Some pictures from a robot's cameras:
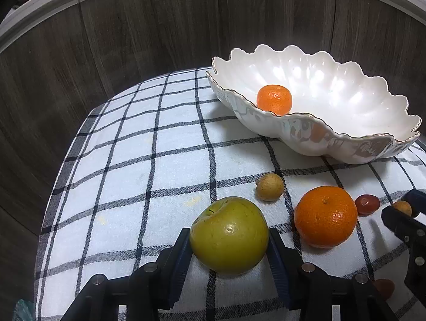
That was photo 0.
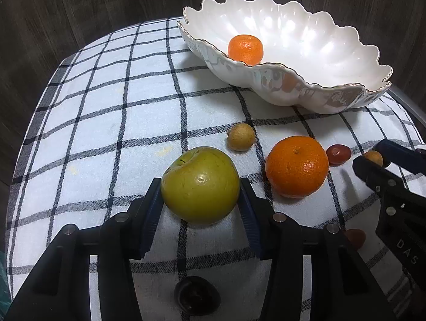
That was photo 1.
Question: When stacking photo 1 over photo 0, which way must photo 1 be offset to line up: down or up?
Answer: down

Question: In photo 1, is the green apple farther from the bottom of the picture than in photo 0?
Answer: yes

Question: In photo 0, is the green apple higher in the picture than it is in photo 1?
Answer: no

